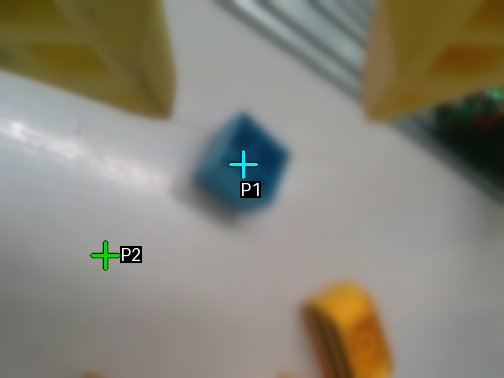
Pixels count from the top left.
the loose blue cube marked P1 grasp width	37 millimeters
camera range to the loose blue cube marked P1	193 millimeters
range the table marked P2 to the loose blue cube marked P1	75 millimeters
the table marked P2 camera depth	156 millimeters
